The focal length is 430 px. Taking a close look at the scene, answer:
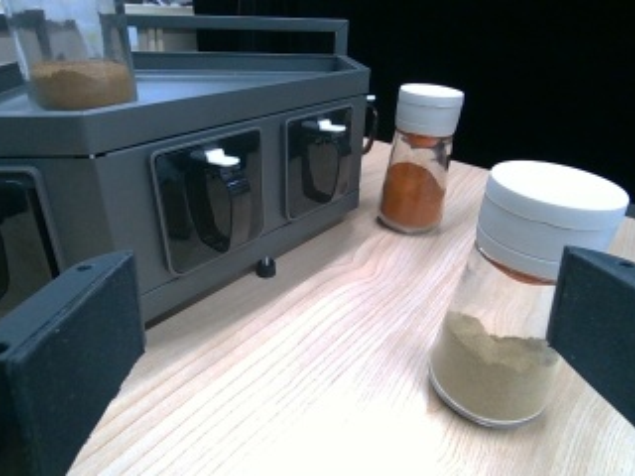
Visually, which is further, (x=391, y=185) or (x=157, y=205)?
(x=391, y=185)

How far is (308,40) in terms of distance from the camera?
155.3cm

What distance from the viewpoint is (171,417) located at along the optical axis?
22.4 cm

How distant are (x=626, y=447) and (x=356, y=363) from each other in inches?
5.83

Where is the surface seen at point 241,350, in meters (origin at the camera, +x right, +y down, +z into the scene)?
(-0.049, 0.072, 0.274)

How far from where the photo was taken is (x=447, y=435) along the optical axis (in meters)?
0.23

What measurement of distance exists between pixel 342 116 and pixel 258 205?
10.6cm

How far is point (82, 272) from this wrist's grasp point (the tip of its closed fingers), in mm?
60

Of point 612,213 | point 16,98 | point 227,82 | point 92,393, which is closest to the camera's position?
point 92,393

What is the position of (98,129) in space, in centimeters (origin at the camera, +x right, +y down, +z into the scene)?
(-10.9, -5.4, 20.9)

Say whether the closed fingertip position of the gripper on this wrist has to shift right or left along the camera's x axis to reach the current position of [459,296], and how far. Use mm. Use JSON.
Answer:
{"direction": "right", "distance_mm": 70}

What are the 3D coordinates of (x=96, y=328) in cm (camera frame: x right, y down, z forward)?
(-4.3, 1.8, 8.1)

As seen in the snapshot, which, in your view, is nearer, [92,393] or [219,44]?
[92,393]

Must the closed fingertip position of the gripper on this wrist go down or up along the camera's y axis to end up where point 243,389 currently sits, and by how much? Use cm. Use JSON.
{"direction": "down", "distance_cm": 8.0}

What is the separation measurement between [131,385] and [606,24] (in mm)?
1223

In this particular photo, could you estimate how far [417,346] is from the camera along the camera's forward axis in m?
0.29

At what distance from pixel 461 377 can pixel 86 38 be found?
26.5cm

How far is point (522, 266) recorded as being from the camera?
192 mm

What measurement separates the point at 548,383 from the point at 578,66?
1096 millimetres

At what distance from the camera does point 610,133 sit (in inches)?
41.85

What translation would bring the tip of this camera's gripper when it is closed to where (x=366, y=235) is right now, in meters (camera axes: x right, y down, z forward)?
(0.042, -0.010, 0.317)

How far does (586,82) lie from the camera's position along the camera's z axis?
41.90 inches

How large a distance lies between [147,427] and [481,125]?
1.27 metres

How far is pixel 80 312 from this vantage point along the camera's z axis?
76 mm

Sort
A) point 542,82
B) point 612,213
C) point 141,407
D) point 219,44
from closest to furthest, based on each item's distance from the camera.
point 612,213
point 141,407
point 542,82
point 219,44

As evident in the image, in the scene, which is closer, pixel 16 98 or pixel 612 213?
pixel 612 213

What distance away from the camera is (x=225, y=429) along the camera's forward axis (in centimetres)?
22.1
